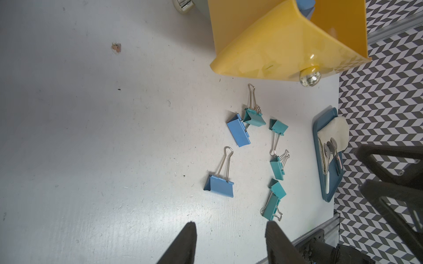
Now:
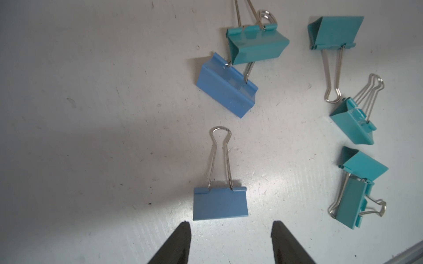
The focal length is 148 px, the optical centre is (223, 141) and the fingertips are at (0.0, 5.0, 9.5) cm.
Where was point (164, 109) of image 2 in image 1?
[208, 127]
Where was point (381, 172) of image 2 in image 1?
[283, 195]
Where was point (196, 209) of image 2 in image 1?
[209, 185]
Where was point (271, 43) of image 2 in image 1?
[259, 121]
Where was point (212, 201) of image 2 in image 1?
[217, 183]
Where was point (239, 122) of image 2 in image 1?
[236, 148]
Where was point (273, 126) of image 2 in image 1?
[249, 157]
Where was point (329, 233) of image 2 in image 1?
[258, 224]
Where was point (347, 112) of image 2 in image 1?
[276, 162]
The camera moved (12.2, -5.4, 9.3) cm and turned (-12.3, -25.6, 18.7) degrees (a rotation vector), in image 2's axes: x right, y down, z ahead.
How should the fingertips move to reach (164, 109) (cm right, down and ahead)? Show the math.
In image 1: (208, 127)
Lens distortion: small
Without the rotation = (208, 127) rotated by (12.3, 25.6, -18.7) degrees = (266, 87)
Disparity in x = 266 − 164 = 102 px
Pixels from centre = 266 − 223 = 43 px
Depth = (focal length × move right − pixels from centre × move ahead) / disparity = (148 × 12.2 − 43 × 9.3) / 102 = (1805.6 − 399.9) / 102 = 1405.7 / 102 = 13.8 cm
Right of the camera ≈ -5.5 cm
Down from the camera ≈ -2.8 cm
From the fingertips = (right, down, depth) − fingertips = (-5.5, -2.8, 13.8) − (0.0, 5.0, 9.5) = (-5.5, -7.8, 4.3) cm
Would the fingertips close on that exact spot? no
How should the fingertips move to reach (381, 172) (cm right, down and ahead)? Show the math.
In image 1: (283, 195)
Lens distortion: small, but non-square pixels can throw off triangulation
Estimated depth ≈ 17.0 cm
Right of the camera ≈ 18.2 cm
Down from the camera ≈ 3.3 cm
From the fingertips = (right, down, depth) − fingertips = (18.2, 3.3, 17.0) − (0.0, 5.0, 9.5) = (18.2, -1.7, 7.5) cm
Would the fingertips close on that exact spot? no
